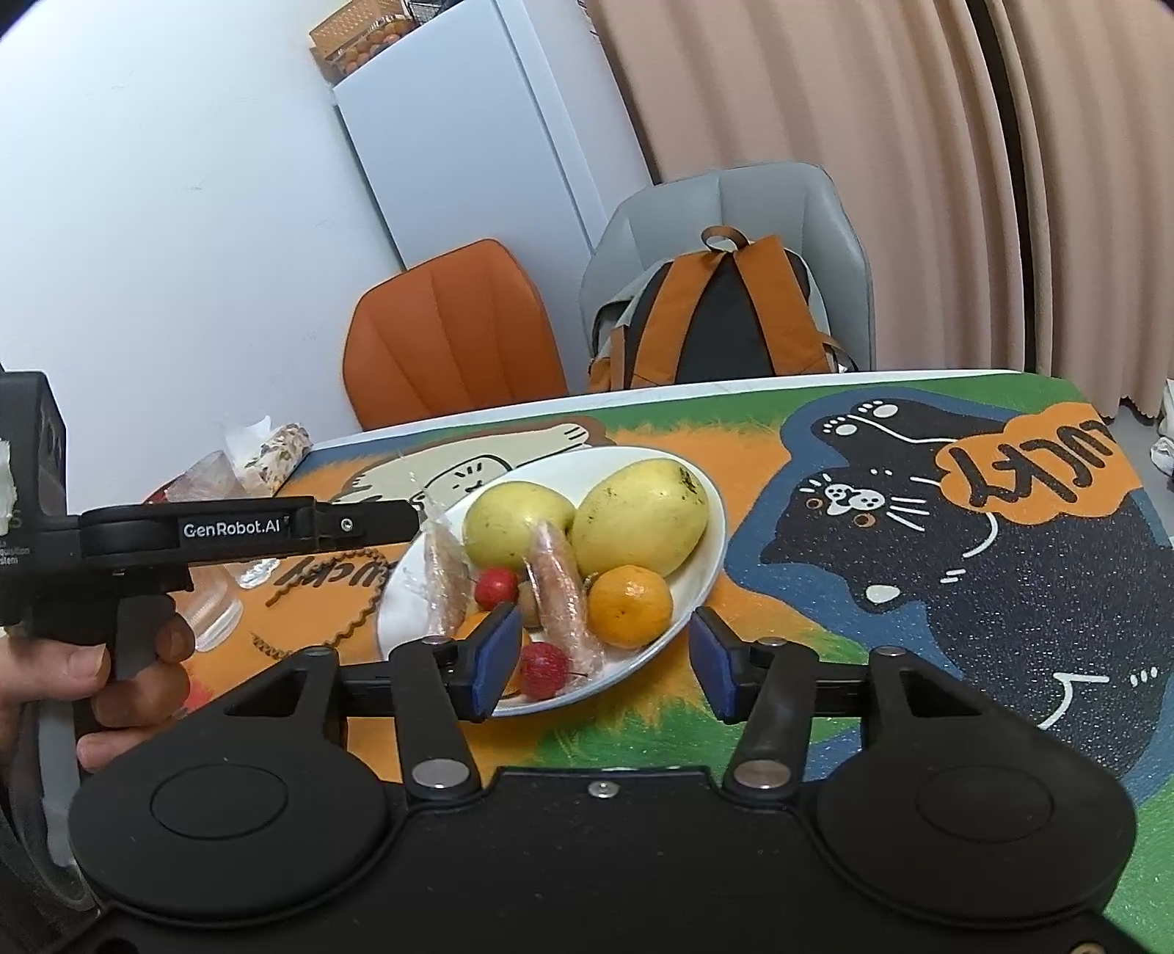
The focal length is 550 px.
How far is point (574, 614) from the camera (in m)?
0.249
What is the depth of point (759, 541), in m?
0.307
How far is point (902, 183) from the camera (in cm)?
108.6
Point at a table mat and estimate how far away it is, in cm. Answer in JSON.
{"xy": [954, 558], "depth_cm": 24.2}
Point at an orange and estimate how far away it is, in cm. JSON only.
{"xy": [632, 606], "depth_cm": 24.2}
